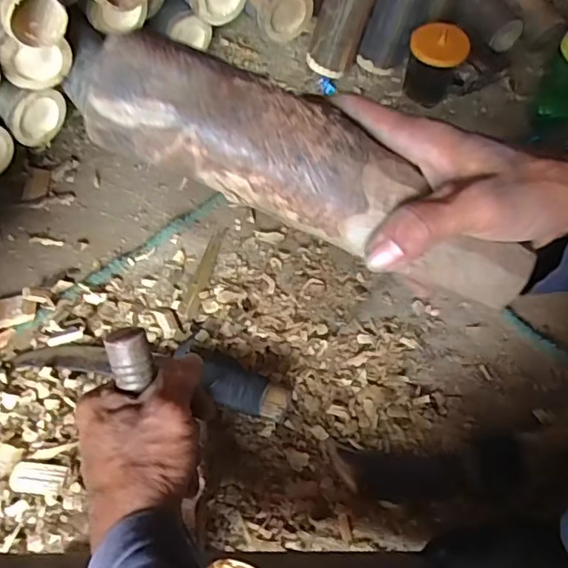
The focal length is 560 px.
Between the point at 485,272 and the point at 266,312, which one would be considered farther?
the point at 266,312

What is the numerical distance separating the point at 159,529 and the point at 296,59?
0.737 m

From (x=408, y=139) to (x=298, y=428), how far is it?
35.2cm

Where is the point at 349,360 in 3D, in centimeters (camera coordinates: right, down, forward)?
(7.1, 8.3, 61.4)

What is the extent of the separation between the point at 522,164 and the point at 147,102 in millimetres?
192

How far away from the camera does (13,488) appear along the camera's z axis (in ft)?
1.732

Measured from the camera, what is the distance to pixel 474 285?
314mm

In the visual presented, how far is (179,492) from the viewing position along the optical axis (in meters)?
0.312

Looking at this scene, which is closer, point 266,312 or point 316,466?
point 316,466

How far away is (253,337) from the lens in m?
0.626

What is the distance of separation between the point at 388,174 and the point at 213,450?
1.202 feet

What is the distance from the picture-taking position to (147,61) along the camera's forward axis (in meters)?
0.271

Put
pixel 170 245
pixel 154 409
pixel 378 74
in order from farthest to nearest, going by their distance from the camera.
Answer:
pixel 378 74 → pixel 170 245 → pixel 154 409

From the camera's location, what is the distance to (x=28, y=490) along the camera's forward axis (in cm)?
52.8

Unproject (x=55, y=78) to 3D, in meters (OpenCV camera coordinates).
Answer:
(-0.250, -0.225, 0.618)

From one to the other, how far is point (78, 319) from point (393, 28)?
0.560 m

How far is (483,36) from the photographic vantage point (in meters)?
0.856

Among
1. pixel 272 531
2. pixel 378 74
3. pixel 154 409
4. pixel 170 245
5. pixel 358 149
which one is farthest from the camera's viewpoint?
pixel 378 74

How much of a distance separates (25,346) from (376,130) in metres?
0.467

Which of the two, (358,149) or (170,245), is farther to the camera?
(170,245)

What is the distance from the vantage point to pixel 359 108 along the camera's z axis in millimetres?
315

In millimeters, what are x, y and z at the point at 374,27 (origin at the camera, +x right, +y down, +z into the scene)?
(121, -345, 761)

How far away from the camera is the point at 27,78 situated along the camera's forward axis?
60.5cm
